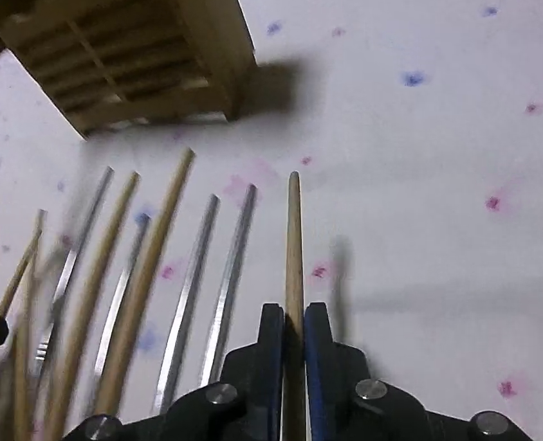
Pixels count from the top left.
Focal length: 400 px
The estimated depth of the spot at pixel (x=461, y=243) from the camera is 15.0 cm.
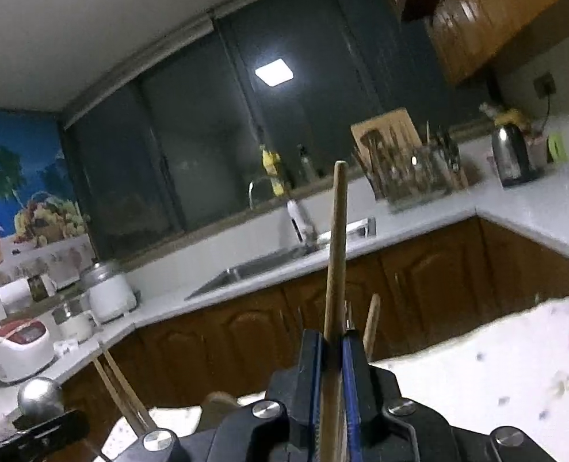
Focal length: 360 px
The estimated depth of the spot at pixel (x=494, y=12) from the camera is 82.2 cm.
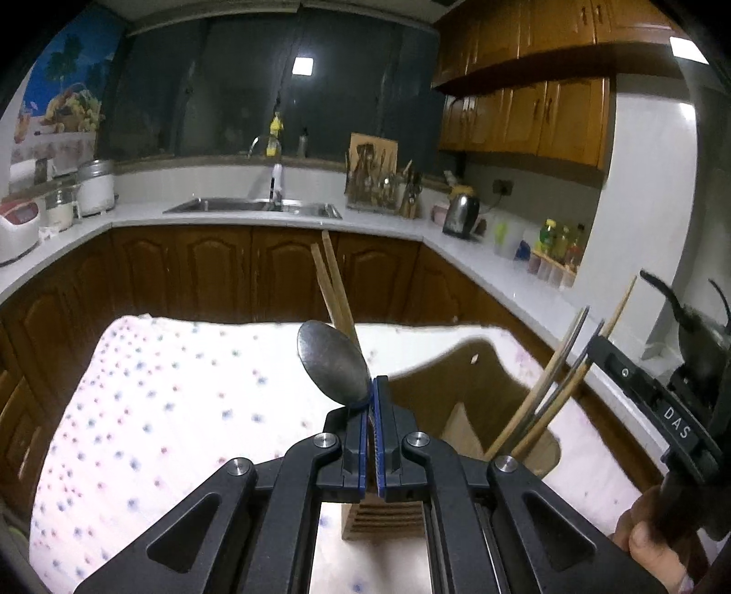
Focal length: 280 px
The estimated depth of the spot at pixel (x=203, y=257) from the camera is 101.5 cm.
